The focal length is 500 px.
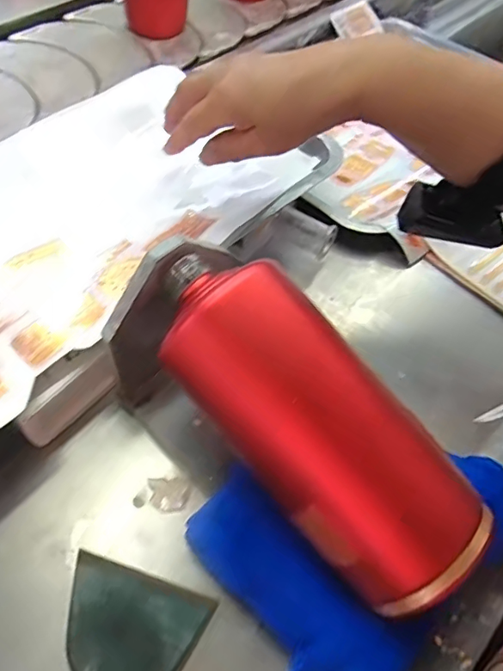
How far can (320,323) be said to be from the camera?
265mm

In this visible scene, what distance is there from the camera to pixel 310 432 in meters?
0.253

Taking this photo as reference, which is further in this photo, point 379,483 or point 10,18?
point 10,18

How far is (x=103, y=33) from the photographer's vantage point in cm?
55.5

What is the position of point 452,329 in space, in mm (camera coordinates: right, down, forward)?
(162, -7, 429)

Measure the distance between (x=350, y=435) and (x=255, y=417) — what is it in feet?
0.151

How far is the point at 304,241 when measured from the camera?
1.431ft

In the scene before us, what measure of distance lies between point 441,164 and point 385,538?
225 mm

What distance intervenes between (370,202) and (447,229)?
14.6cm

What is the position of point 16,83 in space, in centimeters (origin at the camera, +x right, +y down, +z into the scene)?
(-25.5, -27.5, 50.4)

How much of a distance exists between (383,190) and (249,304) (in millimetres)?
311

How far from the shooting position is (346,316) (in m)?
0.423

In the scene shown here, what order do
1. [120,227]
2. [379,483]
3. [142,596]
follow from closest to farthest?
[379,483]
[142,596]
[120,227]

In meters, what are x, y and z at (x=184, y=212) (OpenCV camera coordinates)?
(-0.054, -0.098, 0.387)

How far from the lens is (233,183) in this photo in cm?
41.5

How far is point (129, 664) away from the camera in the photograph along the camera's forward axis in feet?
0.908

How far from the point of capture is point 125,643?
0.281m

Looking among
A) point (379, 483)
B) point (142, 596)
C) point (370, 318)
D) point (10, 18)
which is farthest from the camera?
point (10, 18)

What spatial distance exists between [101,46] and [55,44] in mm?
52

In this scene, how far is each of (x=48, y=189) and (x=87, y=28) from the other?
299mm

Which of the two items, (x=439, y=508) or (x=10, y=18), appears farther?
(x=10, y=18)

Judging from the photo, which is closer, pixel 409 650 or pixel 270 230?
pixel 409 650

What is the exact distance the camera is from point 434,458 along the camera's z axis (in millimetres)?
262
